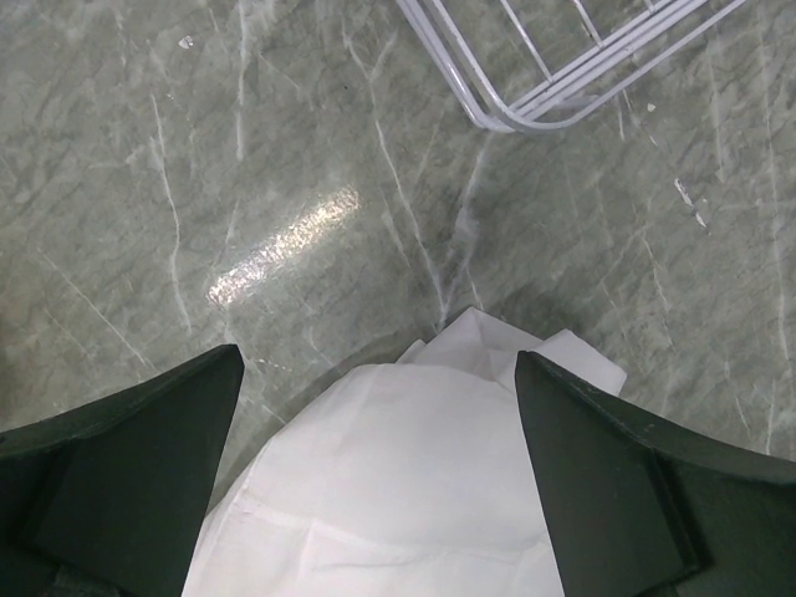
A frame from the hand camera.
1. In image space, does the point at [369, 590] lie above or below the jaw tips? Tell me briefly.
In the image, the point at [369, 590] is below the jaw tips.
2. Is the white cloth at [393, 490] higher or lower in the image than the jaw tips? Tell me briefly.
The white cloth at [393, 490] is lower in the image.
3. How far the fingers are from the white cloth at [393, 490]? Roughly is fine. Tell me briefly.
It's 13 cm.
